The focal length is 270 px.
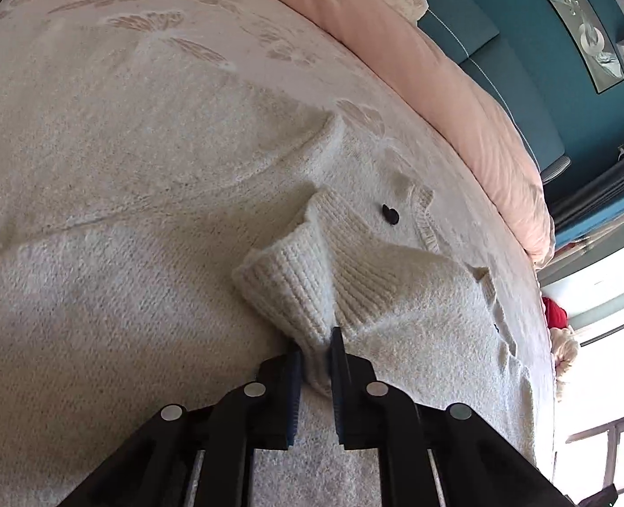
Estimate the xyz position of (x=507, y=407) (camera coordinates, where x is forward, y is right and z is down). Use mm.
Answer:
(217, 225, 174)

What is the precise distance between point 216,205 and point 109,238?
0.050m

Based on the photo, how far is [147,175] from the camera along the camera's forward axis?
0.099 metres

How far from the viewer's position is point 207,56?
16.7 cm

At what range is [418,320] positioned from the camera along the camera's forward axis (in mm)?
167

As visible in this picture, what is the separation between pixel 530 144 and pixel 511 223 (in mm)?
865

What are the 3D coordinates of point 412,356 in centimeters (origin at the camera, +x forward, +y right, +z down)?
(15.2, 6.2, 6.3)

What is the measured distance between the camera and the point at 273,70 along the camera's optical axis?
219 mm

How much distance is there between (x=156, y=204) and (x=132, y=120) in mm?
60

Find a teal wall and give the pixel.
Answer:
(551, 66)

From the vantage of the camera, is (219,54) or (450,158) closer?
(219,54)

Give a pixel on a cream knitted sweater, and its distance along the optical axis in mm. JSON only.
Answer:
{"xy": [145, 298], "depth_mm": 79}

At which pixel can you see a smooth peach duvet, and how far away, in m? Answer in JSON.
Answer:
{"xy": [470, 110], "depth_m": 0.567}

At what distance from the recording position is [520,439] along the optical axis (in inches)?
8.82

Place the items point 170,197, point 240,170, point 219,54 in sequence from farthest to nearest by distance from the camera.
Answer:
point 219,54, point 240,170, point 170,197

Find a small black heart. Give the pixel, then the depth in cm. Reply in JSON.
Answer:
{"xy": [389, 214], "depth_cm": 20.5}

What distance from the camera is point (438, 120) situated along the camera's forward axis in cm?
58.7

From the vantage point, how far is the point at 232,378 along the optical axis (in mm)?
88

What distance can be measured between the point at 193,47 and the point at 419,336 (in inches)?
10.93

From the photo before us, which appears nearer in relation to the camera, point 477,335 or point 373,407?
point 373,407

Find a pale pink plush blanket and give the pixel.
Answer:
[123,2]

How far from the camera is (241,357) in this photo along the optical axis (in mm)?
93

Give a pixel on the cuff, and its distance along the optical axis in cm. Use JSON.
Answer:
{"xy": [288, 284], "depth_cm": 10.6}
